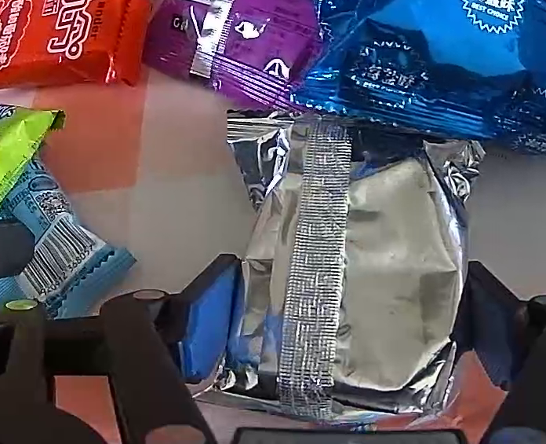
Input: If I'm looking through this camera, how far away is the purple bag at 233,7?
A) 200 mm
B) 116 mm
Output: A
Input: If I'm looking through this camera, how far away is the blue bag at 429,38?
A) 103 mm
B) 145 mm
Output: B
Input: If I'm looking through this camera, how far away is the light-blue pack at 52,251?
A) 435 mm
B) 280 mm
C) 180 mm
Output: C
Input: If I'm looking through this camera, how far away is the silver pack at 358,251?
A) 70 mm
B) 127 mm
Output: B
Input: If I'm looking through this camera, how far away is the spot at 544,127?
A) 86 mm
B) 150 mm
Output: B
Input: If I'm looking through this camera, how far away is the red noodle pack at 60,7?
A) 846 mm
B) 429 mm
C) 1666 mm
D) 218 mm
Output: D
